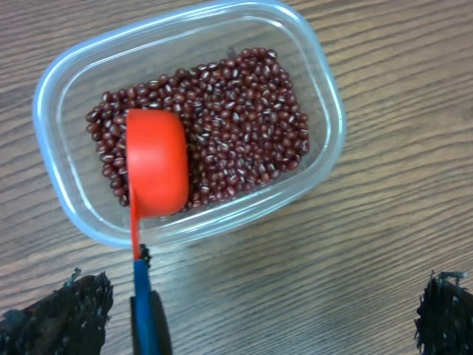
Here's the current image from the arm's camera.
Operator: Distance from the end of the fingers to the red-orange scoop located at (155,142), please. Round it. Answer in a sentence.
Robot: Right now, the red-orange scoop is 4 in from the gripper tips.
